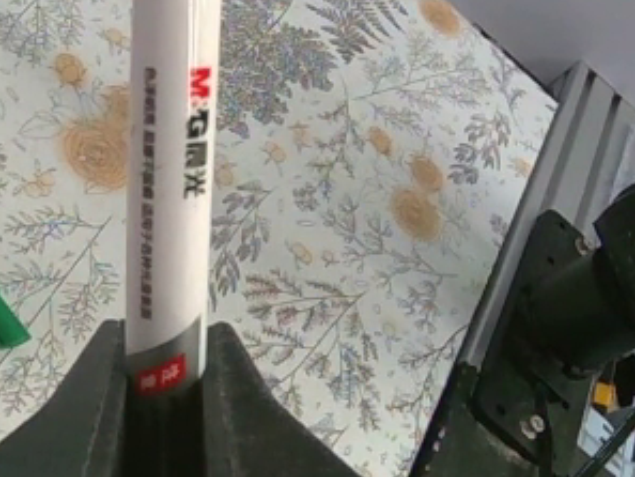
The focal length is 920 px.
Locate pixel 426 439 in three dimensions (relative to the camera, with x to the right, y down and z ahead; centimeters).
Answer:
(5.8, 11.1, 52.8)

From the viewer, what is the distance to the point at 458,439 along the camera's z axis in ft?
1.75

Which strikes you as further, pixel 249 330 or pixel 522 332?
pixel 522 332

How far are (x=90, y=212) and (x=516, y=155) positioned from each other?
0.37 metres

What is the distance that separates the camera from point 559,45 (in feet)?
2.75

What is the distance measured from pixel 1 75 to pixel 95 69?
60 mm

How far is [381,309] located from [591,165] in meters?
0.29

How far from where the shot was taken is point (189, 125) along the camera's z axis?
103 millimetres

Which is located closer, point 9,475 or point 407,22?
point 9,475

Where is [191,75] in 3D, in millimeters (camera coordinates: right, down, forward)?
(-14, -18, 100)

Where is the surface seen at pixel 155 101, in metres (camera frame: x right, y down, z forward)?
(-0.018, -0.015, 0.101)

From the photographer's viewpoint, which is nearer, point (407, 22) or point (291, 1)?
point (291, 1)

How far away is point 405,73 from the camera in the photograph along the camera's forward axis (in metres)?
0.69

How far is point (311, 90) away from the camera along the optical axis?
61.4 centimetres

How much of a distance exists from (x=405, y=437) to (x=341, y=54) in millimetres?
276

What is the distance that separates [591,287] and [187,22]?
1.657ft

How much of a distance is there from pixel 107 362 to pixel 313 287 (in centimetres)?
41.3

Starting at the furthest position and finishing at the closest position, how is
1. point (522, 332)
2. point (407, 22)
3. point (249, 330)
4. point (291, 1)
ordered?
1. point (407, 22)
2. point (291, 1)
3. point (522, 332)
4. point (249, 330)

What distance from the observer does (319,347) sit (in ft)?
1.67

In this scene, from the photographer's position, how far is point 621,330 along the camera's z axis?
1.855 feet

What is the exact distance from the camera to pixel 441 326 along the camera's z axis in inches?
22.61

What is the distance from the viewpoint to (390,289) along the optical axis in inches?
22.23

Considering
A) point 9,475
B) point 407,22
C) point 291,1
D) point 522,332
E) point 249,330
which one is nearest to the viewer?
point 9,475
